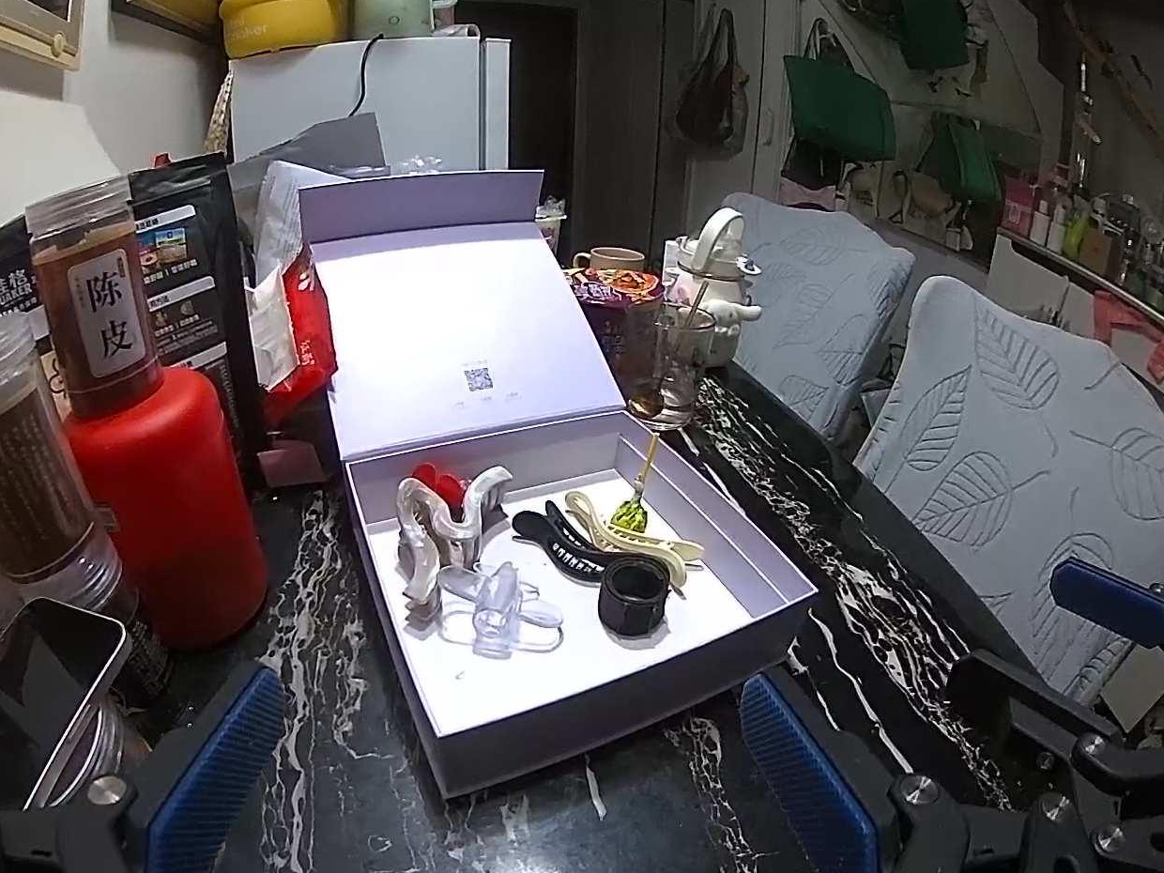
(1) If I want a cropped picture showing the black long clip without the red bottle at (173, 506), should I cut from the right or left side? Answer in JSON.
Solution: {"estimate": "left"}
(2) Suppose the black long clip and the red bottle at (173, 506) switched positions. On which side of the black long clip would the red bottle at (173, 506) then be, right or left? Answer in JSON.
Solution: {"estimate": "right"}
